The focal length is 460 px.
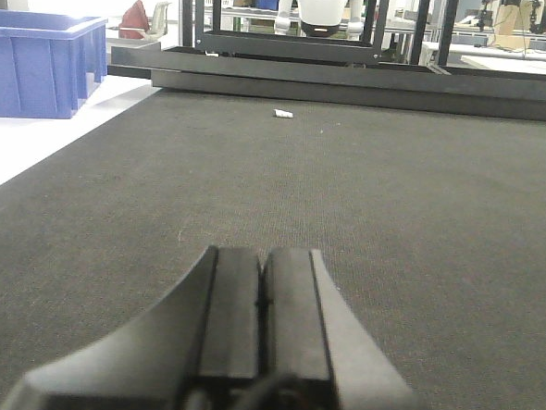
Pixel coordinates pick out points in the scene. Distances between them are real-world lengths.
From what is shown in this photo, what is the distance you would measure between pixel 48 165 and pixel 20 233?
0.577 feet

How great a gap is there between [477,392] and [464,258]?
0.166 m

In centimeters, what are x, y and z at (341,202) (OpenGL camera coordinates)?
(7.6, 0.3, -51.9)

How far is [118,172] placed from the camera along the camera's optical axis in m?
0.548

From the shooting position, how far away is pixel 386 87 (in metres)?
0.958

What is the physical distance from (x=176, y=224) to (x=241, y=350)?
37.2 cm

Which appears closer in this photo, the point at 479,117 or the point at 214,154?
the point at 214,154

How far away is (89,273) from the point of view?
1.165ft

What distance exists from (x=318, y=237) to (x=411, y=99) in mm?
636

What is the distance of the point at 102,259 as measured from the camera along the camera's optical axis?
375mm

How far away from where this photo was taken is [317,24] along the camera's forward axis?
251.8cm

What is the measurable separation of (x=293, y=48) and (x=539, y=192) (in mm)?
1144

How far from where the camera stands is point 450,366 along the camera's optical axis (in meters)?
0.302

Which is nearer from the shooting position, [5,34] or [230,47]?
[5,34]

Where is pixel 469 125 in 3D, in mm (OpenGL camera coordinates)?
(378, 154, -899)

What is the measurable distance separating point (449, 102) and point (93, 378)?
1011mm

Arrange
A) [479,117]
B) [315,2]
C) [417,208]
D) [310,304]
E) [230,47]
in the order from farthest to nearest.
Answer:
[315,2] > [230,47] > [479,117] > [417,208] > [310,304]

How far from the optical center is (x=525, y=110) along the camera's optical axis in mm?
962

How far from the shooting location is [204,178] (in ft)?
1.813

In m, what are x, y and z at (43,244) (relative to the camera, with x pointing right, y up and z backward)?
(-0.196, -0.034, -0.387)

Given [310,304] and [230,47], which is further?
[230,47]

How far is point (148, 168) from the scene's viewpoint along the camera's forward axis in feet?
1.865

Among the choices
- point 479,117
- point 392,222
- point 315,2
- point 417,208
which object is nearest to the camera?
point 392,222
